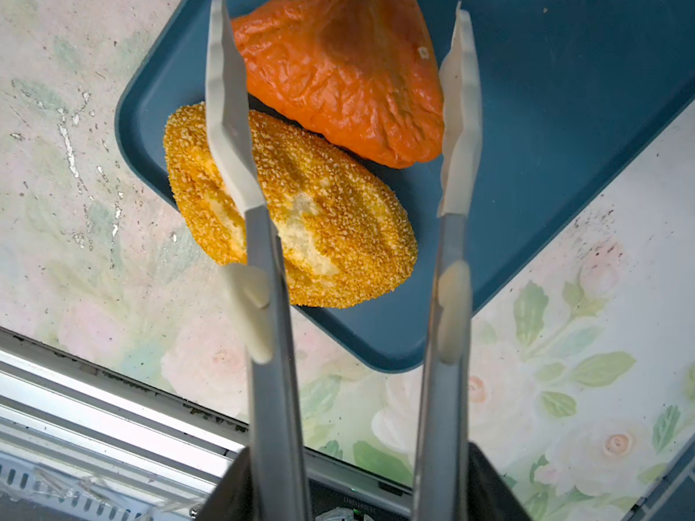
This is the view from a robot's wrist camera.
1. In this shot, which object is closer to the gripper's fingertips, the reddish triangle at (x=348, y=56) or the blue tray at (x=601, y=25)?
The reddish triangle
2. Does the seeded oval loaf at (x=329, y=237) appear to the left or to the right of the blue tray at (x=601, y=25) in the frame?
Left
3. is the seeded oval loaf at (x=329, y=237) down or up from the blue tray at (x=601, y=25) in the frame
Down
